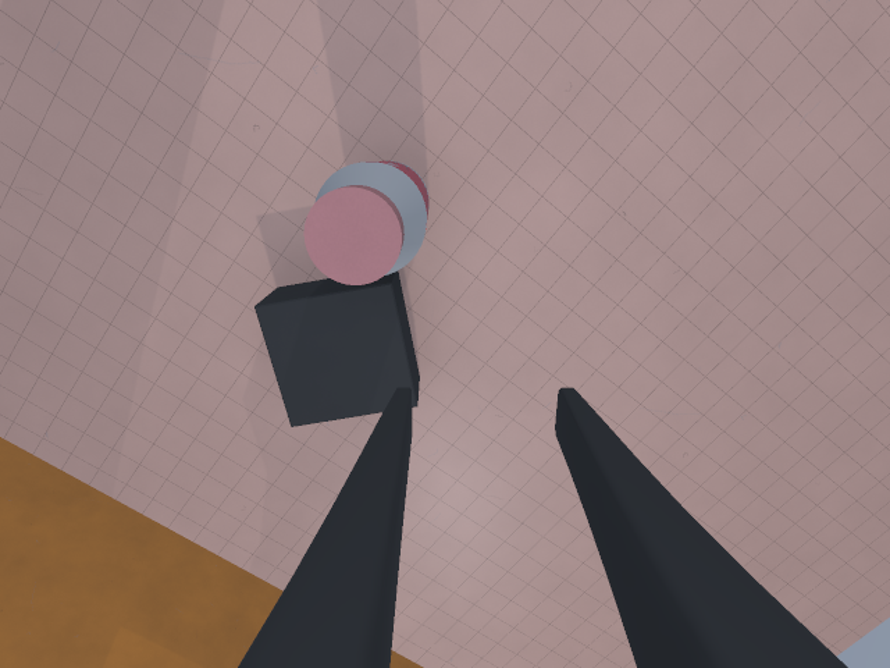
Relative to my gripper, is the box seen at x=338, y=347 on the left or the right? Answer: left
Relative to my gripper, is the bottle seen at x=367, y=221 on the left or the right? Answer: left
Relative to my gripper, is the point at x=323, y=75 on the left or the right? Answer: left
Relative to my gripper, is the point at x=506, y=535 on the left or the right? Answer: right
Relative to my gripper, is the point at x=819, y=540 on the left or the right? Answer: right
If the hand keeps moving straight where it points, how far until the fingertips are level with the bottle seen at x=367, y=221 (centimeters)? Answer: 5.0
